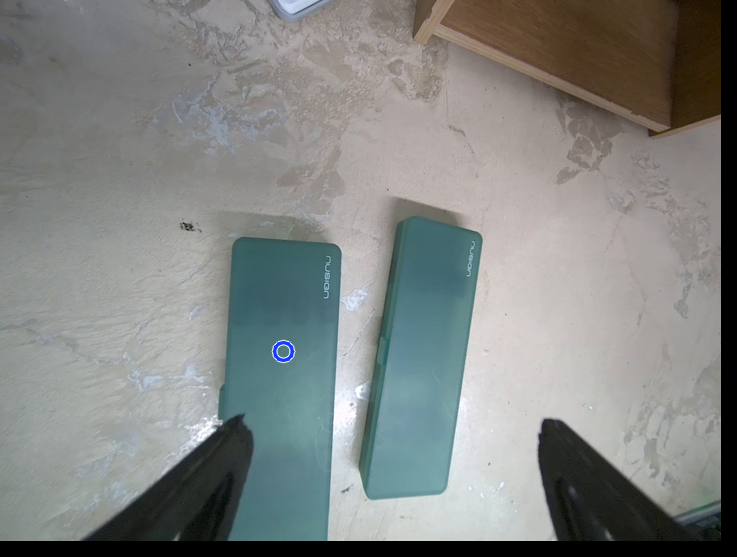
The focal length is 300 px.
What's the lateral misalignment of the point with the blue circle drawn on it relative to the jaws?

Left by 7.3 centimetres.

